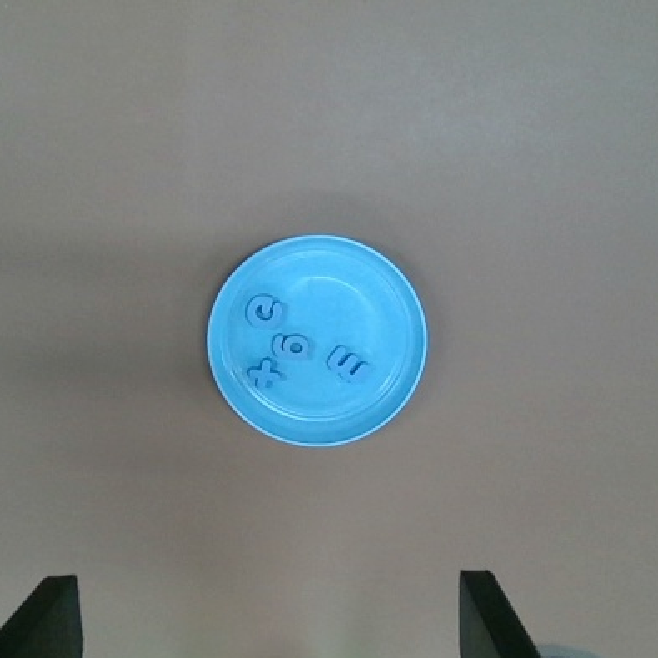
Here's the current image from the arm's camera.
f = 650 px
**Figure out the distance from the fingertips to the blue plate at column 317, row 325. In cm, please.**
44.3 cm

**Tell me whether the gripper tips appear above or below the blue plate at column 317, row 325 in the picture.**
below

